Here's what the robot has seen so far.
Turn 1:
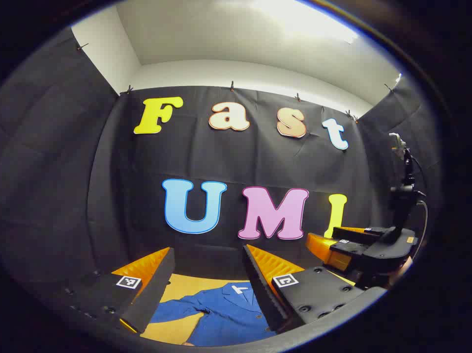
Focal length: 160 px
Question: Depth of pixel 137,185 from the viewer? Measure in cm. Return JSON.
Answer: {"result_cm": 73.4}

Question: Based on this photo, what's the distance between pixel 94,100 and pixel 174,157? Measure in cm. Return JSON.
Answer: {"result_cm": 71.3}

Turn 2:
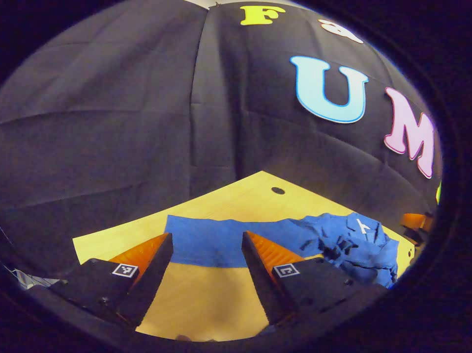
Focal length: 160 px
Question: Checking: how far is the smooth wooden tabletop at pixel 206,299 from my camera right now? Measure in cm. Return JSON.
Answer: {"result_cm": 17.4}

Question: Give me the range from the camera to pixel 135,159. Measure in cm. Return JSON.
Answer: {"result_cm": 58.1}

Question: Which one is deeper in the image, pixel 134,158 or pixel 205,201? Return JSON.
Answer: {"result": "pixel 134,158"}

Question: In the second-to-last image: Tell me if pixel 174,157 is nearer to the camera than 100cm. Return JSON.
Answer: {"result": true}

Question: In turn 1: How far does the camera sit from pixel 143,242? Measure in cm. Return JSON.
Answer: {"result_cm": 69.6}

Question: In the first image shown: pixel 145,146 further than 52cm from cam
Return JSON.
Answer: {"result": true}

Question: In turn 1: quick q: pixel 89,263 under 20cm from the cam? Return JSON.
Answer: {"result": false}

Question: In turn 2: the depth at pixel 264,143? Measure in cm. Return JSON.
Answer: {"result_cm": 69.0}

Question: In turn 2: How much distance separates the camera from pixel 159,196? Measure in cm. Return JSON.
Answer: {"result_cm": 72.9}

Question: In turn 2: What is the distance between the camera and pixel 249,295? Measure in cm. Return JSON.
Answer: {"result_cm": 19.3}

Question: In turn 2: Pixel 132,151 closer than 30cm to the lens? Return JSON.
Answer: {"result": false}

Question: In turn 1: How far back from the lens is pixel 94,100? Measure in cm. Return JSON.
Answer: {"result_cm": 55.3}

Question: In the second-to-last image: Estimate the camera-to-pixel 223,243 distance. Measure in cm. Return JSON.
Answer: {"result_cm": 74.7}

